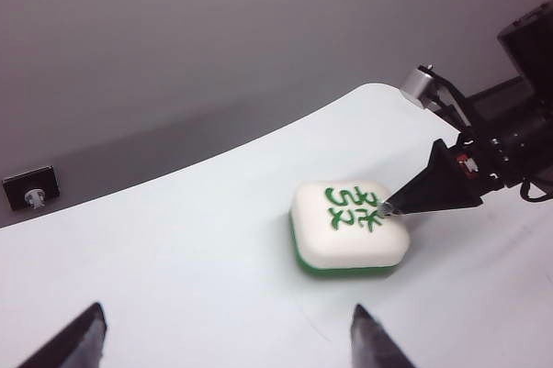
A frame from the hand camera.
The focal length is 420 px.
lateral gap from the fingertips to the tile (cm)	right: 7.8
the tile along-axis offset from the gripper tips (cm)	22.8
